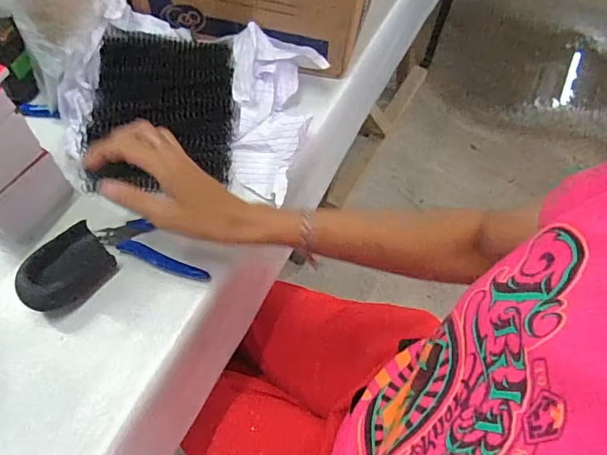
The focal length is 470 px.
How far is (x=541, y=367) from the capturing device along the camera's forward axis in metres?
0.238

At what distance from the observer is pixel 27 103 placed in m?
0.537

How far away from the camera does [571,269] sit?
27.6cm

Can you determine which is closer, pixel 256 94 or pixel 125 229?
pixel 125 229

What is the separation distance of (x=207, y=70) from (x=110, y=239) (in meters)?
0.236

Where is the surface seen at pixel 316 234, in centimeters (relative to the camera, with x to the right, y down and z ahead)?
(0.9, 0.6, 41.2)

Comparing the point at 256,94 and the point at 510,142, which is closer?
the point at 256,94

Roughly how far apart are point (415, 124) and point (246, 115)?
1.090 m

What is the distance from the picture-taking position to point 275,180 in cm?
49.3

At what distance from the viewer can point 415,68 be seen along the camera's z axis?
4.469 feet

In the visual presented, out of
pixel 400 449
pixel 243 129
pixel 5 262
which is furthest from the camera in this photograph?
pixel 243 129

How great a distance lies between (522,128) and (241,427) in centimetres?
129.9

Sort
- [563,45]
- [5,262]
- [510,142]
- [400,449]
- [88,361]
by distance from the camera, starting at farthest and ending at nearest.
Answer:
[563,45] > [510,142] > [5,262] > [88,361] > [400,449]

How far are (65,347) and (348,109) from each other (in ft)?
1.424

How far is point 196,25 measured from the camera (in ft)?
1.861

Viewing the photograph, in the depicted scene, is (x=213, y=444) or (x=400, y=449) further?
(x=213, y=444)

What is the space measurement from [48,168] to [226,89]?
21.8cm

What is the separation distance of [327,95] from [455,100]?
1.419 metres

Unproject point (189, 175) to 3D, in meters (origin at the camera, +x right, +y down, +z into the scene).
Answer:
(-0.099, -0.045, 0.398)

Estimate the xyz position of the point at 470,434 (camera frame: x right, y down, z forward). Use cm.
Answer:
(8.7, 10.9, 25.7)

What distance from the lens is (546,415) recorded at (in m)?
0.227

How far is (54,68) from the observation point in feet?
1.573

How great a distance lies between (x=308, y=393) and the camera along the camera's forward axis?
24.19 inches
